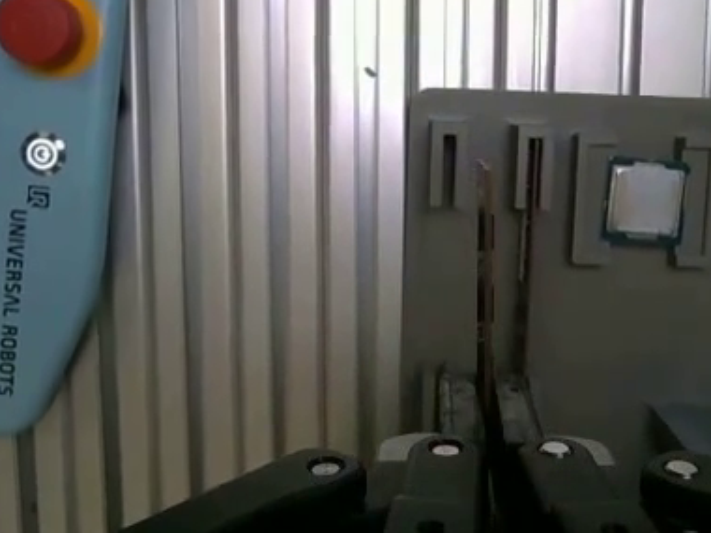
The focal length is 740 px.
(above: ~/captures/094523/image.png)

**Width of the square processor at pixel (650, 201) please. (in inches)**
1.3 inches

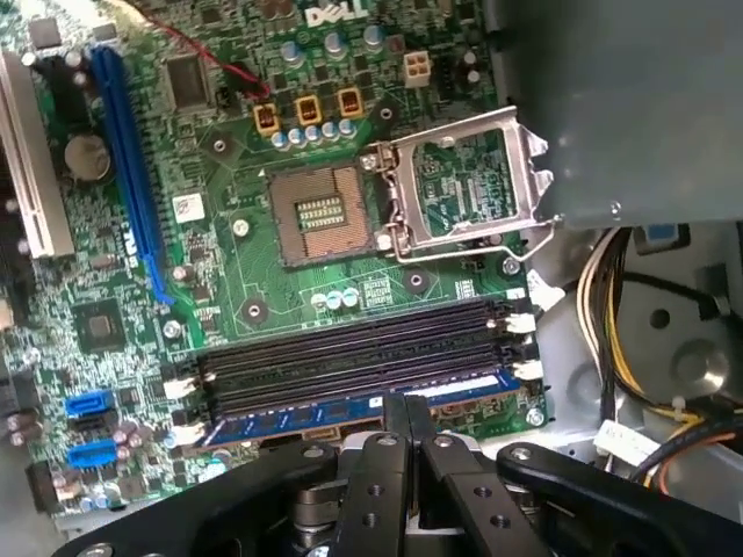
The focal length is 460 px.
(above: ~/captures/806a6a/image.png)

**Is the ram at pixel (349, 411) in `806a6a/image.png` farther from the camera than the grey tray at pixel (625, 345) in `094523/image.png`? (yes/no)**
no

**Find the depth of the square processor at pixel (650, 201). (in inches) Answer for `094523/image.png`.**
12.6 inches

